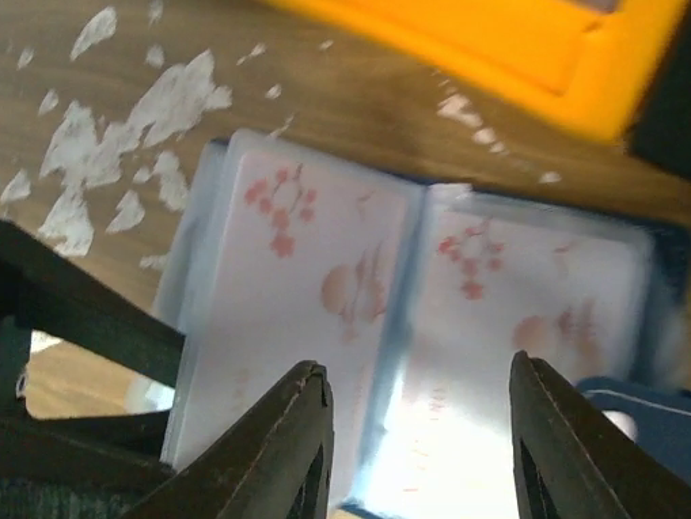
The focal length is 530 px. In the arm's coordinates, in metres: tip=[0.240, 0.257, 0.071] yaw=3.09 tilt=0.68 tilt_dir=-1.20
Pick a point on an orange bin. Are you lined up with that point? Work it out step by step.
Orange bin: pixel (572, 63)
Where the gripper would land if lowered vertically: (480, 358)
Gap right in the picture ~ 0.029 m
Gap up in the picture ~ 0.066 m
Picture right, in the arm's axes = (cos(yaw), sin(yaw)) = (cos(3.09), sin(3.09)) = (-0.999, 0.052)
Picture up, in the arm's axes = (-sin(yaw), cos(yaw)) = (-0.052, -0.999)
Move = gap right * picture right + gap up * picture up = 0.029 * (-0.999, 0.052) + 0.066 * (-0.052, -0.999) = (-0.032, -0.064) m
New position = tip + move = (0.240, 0.257) + (-0.032, -0.064) = (0.208, 0.193) m
Length of the move = sqrt((-0.032)**2 + (-0.064)**2) = 0.072 m
Lined up (within 0.02 m)? 0.072 >= 0.02, so no
